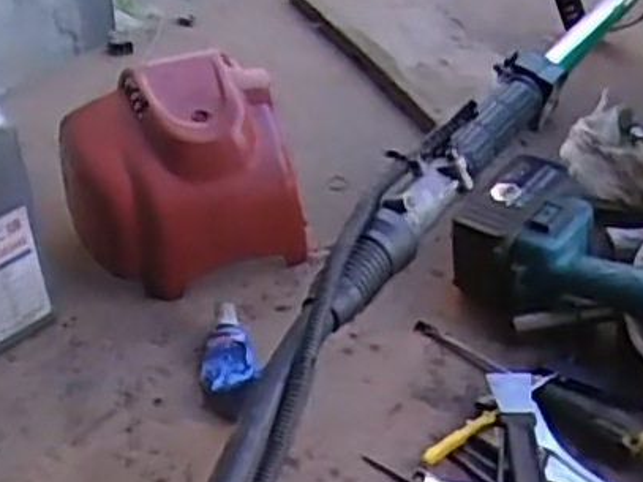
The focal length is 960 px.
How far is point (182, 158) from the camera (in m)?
0.718
